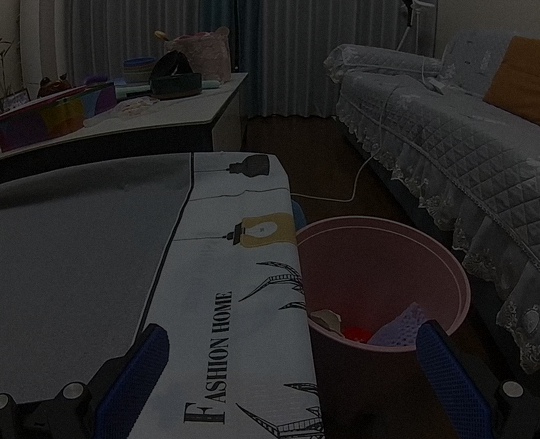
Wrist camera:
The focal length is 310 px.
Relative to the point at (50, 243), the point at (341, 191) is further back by 807 millimeters.
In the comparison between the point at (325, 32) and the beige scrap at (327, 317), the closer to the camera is the beige scrap at (327, 317).
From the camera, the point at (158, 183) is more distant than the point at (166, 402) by 293 millimeters.
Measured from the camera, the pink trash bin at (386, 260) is 462 millimeters away.
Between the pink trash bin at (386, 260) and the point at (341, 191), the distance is 725 millimeters.
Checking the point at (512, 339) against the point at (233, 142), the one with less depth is the point at (512, 339).
